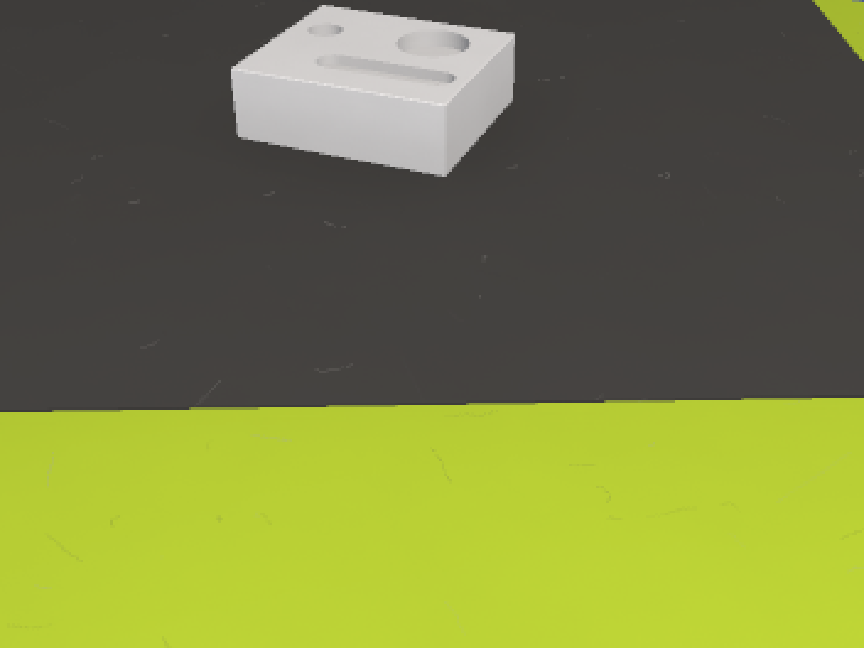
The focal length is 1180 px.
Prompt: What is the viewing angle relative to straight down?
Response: 55 degrees

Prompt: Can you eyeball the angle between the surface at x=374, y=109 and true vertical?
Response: 0 degrees

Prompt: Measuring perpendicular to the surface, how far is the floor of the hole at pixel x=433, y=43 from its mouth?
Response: 0.7 centimetres

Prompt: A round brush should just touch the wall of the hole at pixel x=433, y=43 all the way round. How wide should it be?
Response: 3.2 centimetres

